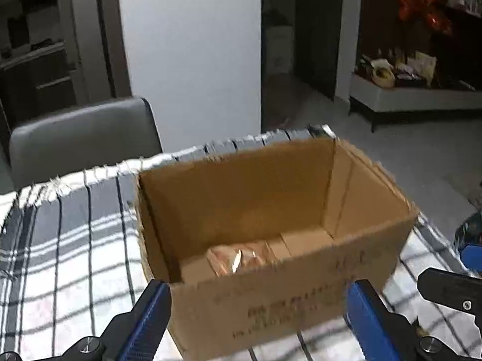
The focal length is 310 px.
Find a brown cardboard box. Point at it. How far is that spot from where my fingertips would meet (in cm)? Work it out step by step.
Where the fingertips would meet: at (258, 284), depth ~ 13.1 cm
Brown cardboard box: at (333, 217), depth ~ 40.5 cm
Ahead = object depth - fingertip depth = 40.5 - 13.1 = 27.4 cm
Right of the fingertips ~ 10.0 cm
Down from the fingertips ~ -1.7 cm
Straight-line distance = sqrt(ahead**2 + right**2 + down**2) = sqrt(27.4**2 + 10.0**2 + (-1.7)**2) = 29.2 cm
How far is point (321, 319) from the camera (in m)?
0.313
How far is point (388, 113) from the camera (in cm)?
235.4
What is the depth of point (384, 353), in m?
0.076
